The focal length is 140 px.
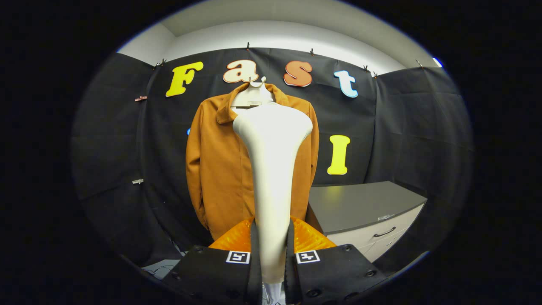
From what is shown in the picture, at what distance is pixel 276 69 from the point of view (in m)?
0.776

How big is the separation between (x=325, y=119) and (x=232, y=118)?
677 millimetres

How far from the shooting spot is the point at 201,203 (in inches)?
16.33

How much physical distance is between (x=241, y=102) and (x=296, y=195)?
378 millimetres

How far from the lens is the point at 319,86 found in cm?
81.2

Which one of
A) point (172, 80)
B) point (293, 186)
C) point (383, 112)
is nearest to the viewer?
point (293, 186)

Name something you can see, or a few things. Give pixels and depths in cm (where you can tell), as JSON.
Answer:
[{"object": "white garment steamer", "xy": [272, 169], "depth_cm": 11.4}, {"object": "brown jacket", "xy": [217, 169], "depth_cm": 39.6}, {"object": "white hanger", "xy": [253, 95]}, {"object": "grey-topped cabinet", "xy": [364, 203], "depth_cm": 36.2}]

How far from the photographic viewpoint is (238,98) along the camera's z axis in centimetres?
41.6

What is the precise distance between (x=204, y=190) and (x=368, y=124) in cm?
114.9

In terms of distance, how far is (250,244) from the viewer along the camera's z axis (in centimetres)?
8.1

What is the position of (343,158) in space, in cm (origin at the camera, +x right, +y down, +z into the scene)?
(51.4, 4.8, 89.3)

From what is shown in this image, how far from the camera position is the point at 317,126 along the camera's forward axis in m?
0.434

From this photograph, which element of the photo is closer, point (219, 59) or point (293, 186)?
point (293, 186)

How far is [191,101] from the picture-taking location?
722 mm

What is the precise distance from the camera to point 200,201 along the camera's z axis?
41.1cm

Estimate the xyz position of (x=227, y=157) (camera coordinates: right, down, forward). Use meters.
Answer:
(-0.130, 0.015, 0.401)

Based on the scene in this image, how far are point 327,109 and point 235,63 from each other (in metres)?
0.721

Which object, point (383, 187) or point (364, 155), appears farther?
point (364, 155)
